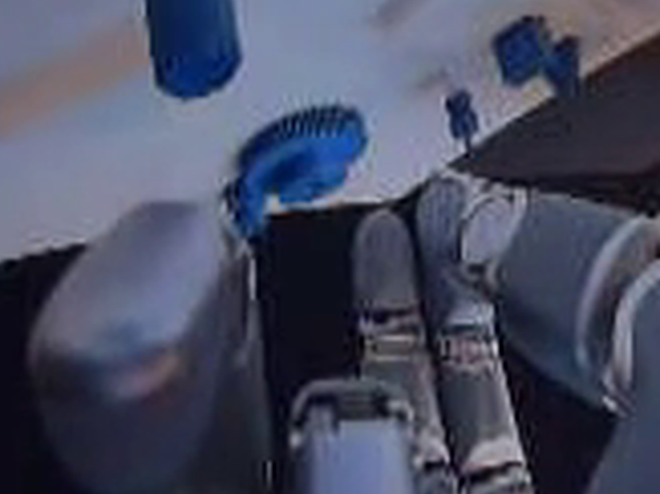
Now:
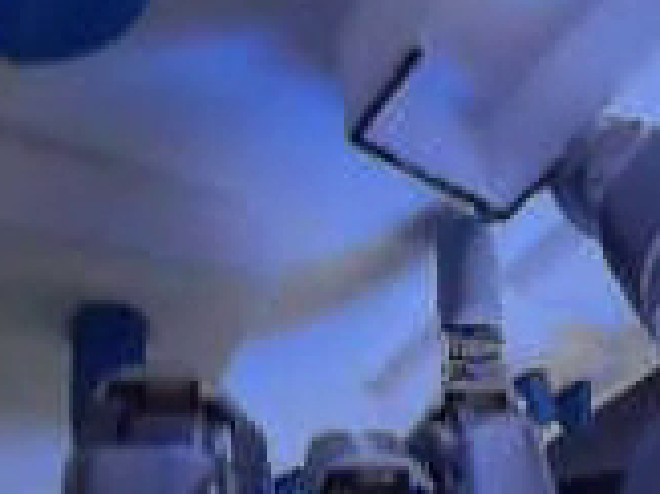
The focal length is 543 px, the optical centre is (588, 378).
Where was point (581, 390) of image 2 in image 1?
[572, 48]
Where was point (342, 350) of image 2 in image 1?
out of view
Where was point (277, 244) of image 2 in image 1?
out of view
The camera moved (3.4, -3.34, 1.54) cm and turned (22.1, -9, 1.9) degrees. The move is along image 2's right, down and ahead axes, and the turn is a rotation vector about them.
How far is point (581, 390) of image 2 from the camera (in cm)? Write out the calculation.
In image 1: (572, 48)
Lens distortion: too large to triangulate
Depth ≈ 25.6 cm
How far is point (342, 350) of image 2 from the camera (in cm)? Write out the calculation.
In image 1: out of view, so can't triangulate
Depth ≈ 16.2 cm
